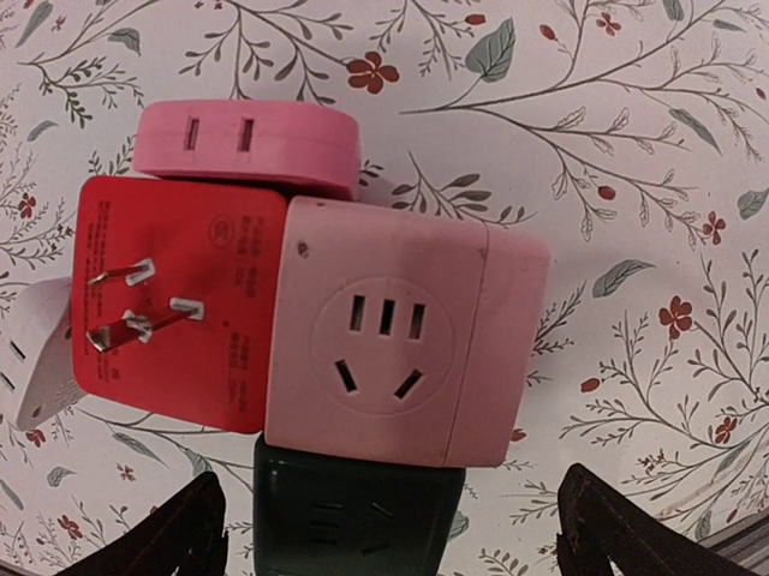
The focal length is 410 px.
Q: Sweeping your gaze from the left side of the picture, which of the black block seen at column 332, row 516 or the white adapter seen at column 39, row 387 would you notice earlier?
a. the white adapter
b. the black block
A: a
Q: If a card slides sideways across the lens and the red cube adapter seen at column 183, row 255 is still visible after the pink adapter seen at column 406, row 312 is hidden, which side did the card come from, left or right?
a. left
b. right
A: b
Q: Which direction, left or right in the image, do you nudge the red cube adapter seen at column 183, row 255 to move it nearer the white adapter seen at column 39, row 387?
a. left
b. right
A: a
